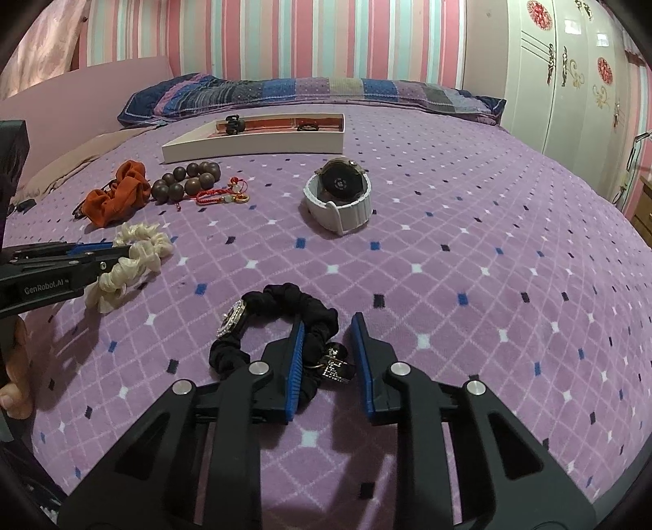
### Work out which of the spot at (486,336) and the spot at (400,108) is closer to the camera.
the spot at (486,336)

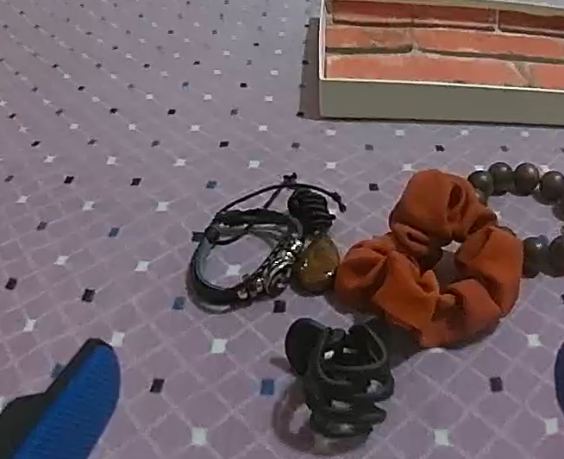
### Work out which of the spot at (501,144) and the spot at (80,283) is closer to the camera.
the spot at (80,283)

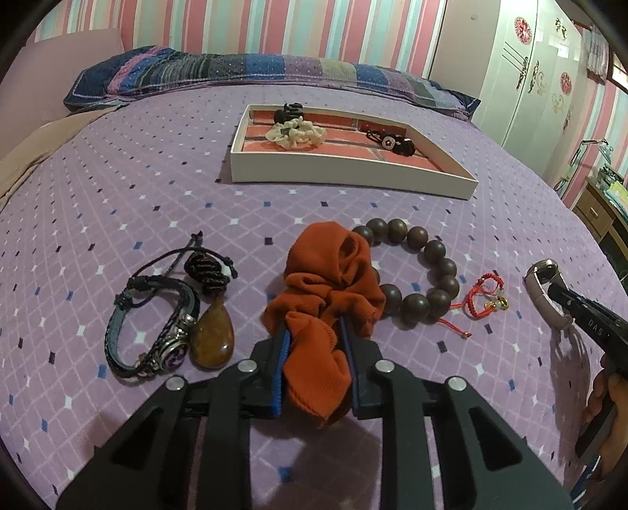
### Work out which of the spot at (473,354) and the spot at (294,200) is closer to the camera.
the spot at (473,354)

